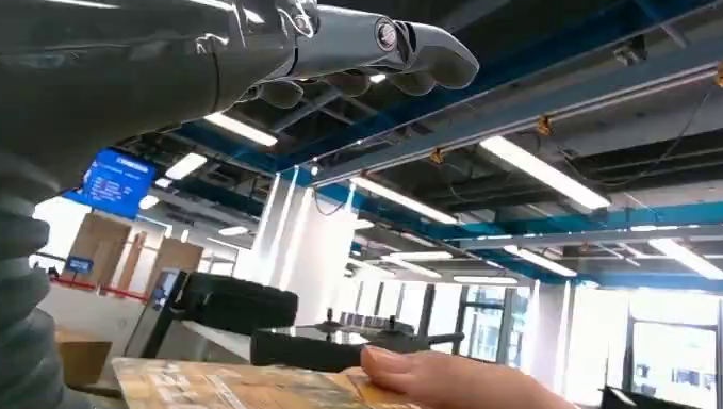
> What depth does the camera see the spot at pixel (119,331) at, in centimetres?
146.1 centimetres
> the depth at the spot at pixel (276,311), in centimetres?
102.4 centimetres
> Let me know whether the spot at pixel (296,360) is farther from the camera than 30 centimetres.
Yes
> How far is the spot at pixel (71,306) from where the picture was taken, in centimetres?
143.1 centimetres
